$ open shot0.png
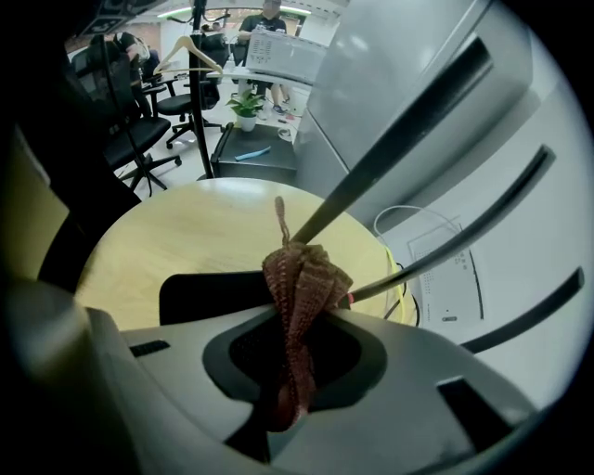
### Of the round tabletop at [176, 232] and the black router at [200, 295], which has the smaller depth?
The black router.

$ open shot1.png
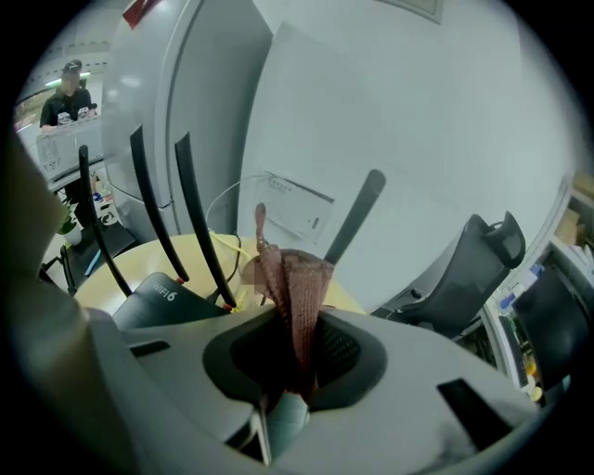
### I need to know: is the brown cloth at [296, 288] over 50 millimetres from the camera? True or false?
True.

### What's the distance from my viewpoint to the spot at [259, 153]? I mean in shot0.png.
576 millimetres.

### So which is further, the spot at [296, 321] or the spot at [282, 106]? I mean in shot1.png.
The spot at [282, 106].

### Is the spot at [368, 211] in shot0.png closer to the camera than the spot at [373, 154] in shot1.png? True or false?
False.

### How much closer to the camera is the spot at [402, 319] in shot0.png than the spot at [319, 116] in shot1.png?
182 millimetres.

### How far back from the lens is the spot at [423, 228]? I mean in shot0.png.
403 millimetres.

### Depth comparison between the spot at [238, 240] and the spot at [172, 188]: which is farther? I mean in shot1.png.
The spot at [172, 188].

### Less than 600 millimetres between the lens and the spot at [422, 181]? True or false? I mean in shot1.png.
True.

